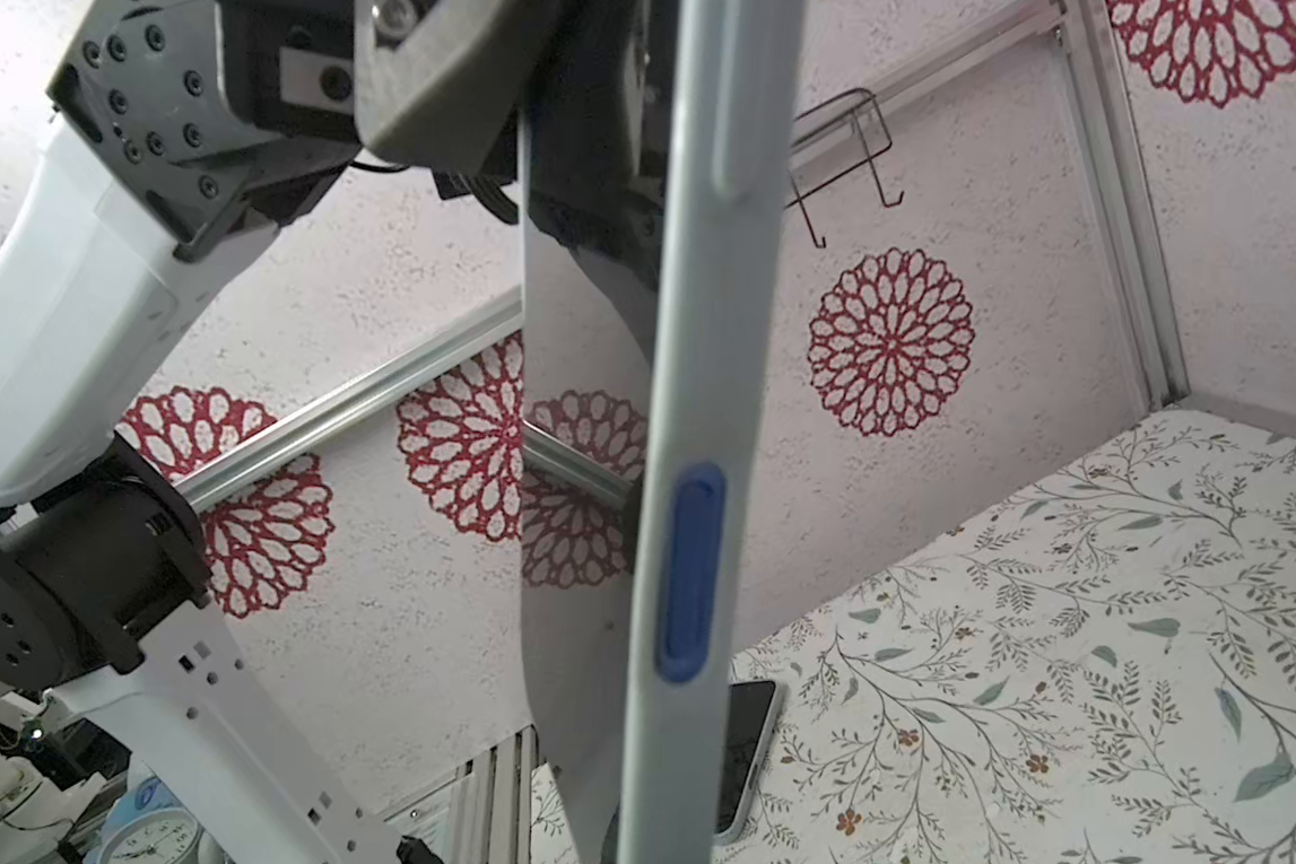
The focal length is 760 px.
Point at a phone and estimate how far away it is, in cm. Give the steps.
Location: (750, 717)
Edge pixels: (739, 836), (757, 681)
Apparent size = sqrt((757 - 739)^2 + (836 - 681)^2) = 156 px
True size: about 13.1 cm
Distance = focal length * true size / apparent size = 760 * 13.1 / 156 = 63.8 cm
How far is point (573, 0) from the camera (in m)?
0.091
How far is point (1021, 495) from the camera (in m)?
0.723
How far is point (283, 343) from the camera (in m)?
0.656
